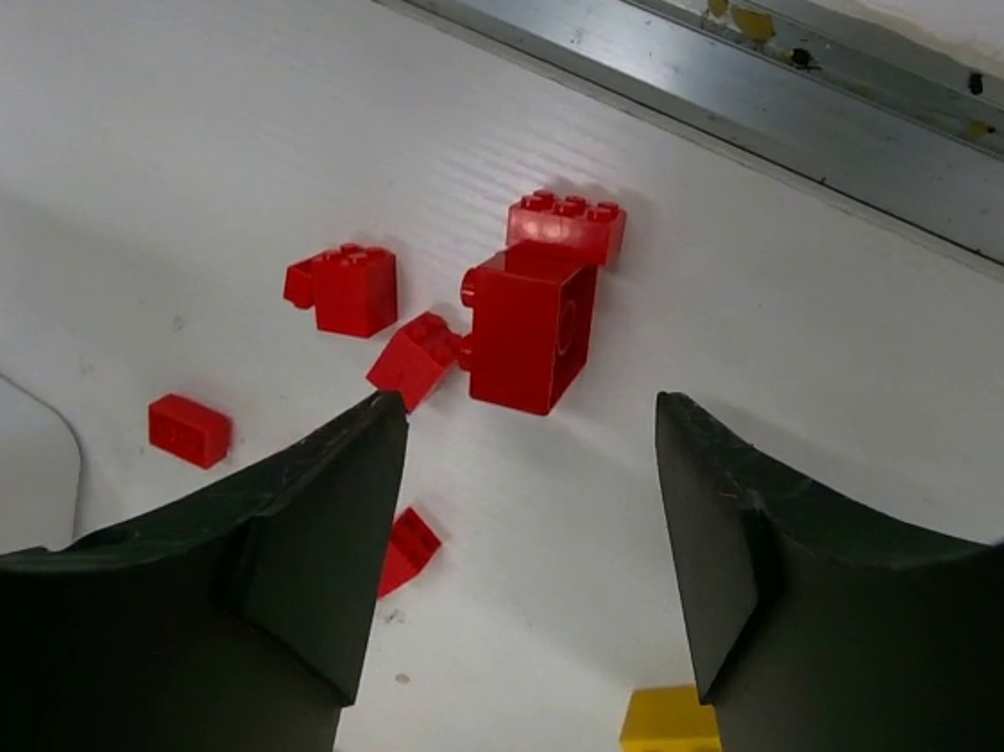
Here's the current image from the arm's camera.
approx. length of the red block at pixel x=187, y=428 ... 2.8 centimeters.
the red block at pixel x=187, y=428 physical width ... 1.8 centimeters.
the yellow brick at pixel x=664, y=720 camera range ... 19.6 centimeters.
